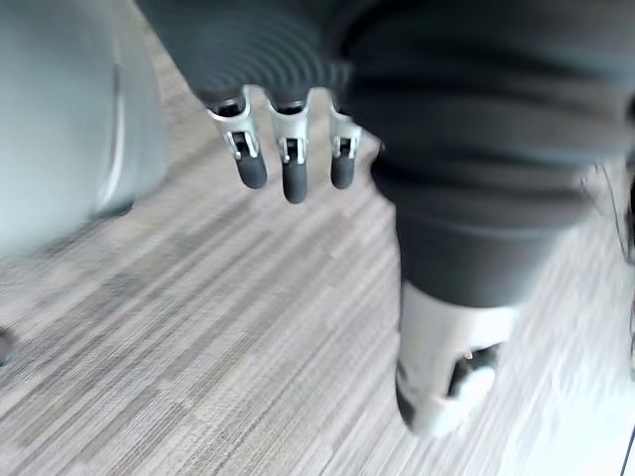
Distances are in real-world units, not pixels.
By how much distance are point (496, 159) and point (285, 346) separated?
0.704 m

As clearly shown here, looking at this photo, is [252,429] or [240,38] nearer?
[240,38]

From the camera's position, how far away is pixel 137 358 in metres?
0.556

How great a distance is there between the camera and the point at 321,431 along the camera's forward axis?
32.64 inches

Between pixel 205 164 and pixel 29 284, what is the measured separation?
35.1 centimetres

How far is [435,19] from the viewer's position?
0.111m

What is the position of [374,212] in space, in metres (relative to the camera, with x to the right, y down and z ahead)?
(0.151, -0.106, 0.934)

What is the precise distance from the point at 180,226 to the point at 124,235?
9.4 centimetres

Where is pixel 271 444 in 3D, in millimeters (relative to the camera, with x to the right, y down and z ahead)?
(-133, 483, 733)

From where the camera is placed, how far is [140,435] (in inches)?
22.07

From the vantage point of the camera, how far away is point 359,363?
91.3cm

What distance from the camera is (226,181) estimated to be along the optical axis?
651 mm

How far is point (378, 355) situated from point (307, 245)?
45.6 cm

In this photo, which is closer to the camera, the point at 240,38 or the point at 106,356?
the point at 240,38

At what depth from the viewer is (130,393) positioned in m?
0.550

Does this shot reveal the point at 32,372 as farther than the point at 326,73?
Yes

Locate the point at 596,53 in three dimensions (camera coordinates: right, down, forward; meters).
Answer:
(0.097, -0.070, 0.107)

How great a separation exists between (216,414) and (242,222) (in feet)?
1.377

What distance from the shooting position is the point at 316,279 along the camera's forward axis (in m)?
0.803

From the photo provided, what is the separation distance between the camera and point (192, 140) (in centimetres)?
60.7

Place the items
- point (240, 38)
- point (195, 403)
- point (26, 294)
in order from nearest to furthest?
point (240, 38) → point (26, 294) → point (195, 403)

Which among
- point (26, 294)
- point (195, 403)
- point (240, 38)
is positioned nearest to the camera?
point (240, 38)

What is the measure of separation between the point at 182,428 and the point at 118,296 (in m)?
0.299
